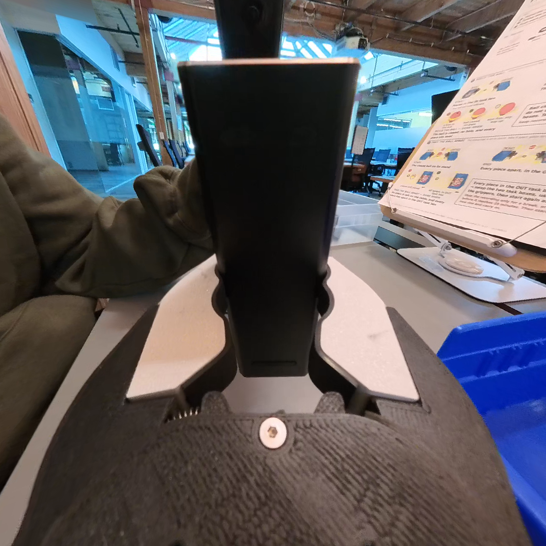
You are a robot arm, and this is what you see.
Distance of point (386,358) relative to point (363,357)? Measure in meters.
About 0.007m
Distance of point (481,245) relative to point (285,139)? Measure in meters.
About 0.402m
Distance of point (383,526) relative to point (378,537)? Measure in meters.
About 0.002m
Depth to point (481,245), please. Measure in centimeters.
About 33.7cm
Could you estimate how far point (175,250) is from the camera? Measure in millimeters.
About 304mm
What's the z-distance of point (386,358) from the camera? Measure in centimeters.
About 7.1cm
